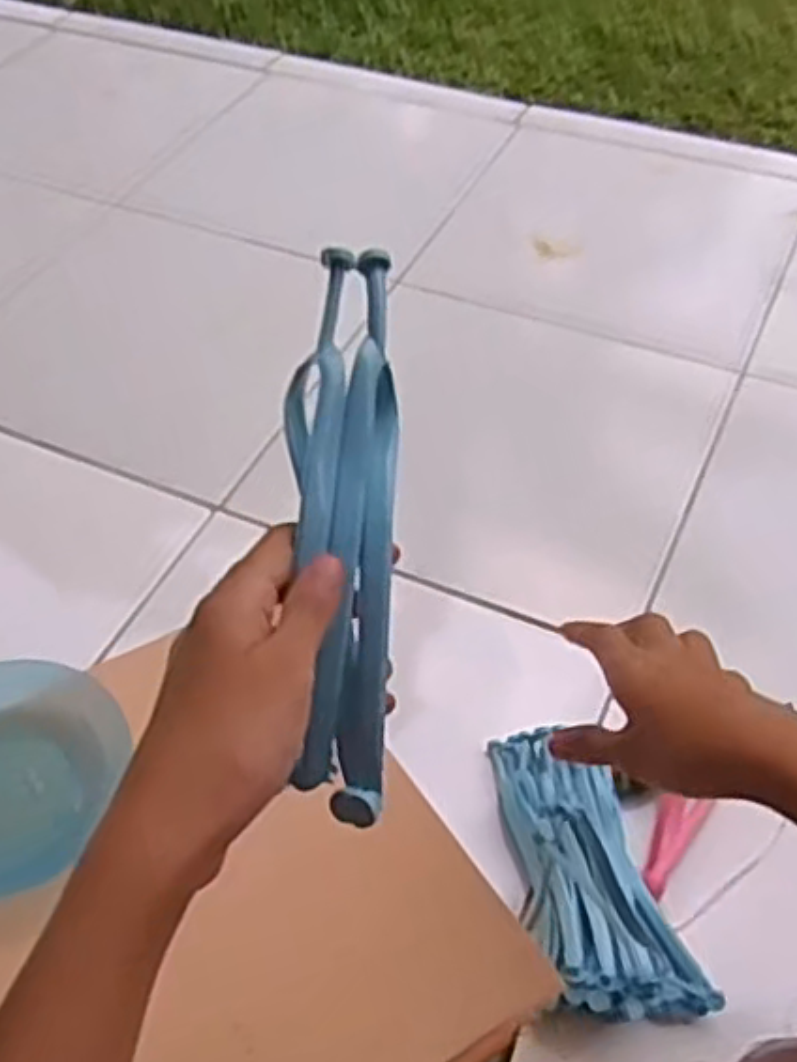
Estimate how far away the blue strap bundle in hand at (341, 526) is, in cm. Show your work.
Edges: (341, 250), (341, 820)
Actual span ≈ 19.9 cm
Apparent span = 820 − 250 = 570 px
Focal length ≈ 1070 px
Distance from the camera = focal length × actual span / apparent span = 1070 × 19.9 / 570 = 37.4 cm
